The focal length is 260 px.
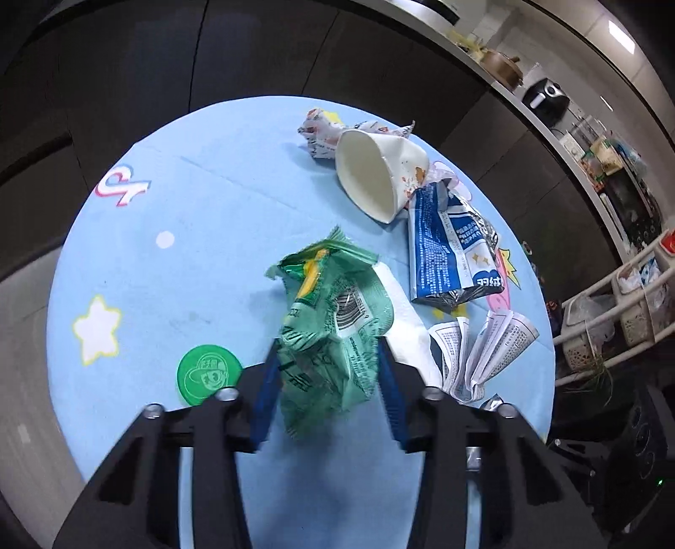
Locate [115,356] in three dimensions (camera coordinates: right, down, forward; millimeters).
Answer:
(-118, 39, 100)

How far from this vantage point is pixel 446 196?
187 mm

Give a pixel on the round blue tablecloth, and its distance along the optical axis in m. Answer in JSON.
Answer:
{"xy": [168, 275], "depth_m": 0.134}

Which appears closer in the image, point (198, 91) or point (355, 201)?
point (355, 201)

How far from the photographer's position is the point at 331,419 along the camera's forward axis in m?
0.135

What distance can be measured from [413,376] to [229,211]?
157mm

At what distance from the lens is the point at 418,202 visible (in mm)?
216

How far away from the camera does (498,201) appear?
1.155 meters

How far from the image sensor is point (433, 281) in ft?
0.618

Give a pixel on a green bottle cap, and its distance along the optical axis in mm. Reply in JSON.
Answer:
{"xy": [209, 373], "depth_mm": 115}

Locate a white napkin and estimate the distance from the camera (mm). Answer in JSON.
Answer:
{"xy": [404, 320], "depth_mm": 166}

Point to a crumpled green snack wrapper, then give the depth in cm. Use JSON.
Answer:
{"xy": [333, 304], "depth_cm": 11.9}

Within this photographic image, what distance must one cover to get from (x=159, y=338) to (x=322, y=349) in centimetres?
9.1

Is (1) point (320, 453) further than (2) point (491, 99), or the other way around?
(2) point (491, 99)

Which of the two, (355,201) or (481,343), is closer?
(481,343)

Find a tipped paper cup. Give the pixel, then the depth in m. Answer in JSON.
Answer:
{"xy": [379, 168], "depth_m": 0.187}

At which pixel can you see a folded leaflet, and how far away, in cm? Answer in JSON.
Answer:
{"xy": [484, 346], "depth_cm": 14.4}

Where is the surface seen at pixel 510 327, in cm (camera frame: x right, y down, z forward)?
(12.0, 2.9, 14.2)

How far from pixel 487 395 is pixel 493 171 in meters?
1.386

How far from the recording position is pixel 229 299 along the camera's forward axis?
144mm

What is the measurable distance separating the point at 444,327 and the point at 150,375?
0.192m

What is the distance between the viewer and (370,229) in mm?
213

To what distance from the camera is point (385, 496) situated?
4.71 inches
